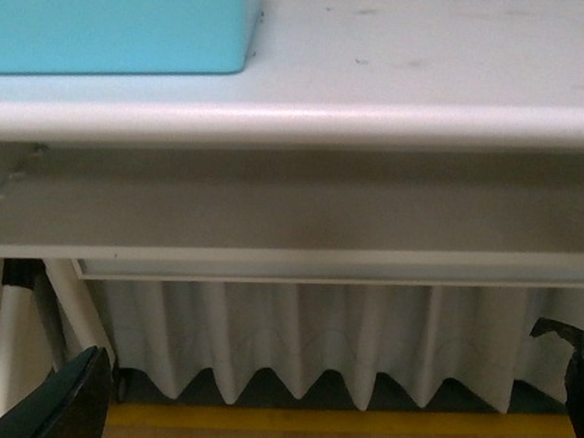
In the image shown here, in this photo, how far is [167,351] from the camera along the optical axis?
0.91 m

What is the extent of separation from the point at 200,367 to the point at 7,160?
488 mm

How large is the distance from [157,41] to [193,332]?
62.2 cm

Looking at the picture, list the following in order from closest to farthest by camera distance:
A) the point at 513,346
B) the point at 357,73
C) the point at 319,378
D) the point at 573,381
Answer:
the point at 573,381 < the point at 357,73 < the point at 513,346 < the point at 319,378

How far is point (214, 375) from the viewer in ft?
3.22

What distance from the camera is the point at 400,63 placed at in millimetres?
459

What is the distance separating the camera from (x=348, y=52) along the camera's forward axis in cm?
48.2

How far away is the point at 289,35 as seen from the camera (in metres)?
0.53

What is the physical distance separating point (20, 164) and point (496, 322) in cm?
71.3

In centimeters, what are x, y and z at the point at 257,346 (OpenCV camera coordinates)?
(-5.9, 21.6, 94.6)

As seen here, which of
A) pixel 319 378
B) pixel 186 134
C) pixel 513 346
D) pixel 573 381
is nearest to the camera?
pixel 573 381

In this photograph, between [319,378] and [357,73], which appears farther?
[319,378]

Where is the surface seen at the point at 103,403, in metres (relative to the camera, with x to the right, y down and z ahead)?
(-0.032, 0.032, 0.094)

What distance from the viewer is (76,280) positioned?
2.482ft

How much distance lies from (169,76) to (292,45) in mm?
140

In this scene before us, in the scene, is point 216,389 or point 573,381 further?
point 216,389

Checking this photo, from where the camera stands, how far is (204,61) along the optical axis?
407mm

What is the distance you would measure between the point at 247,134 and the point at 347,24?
28.5 cm

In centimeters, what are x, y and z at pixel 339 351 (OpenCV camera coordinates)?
(7.8, 22.3, 93.8)

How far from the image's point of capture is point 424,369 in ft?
3.01

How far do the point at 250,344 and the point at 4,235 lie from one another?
0.48 meters

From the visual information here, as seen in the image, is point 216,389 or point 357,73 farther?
point 216,389

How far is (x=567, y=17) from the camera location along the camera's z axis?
0.63m
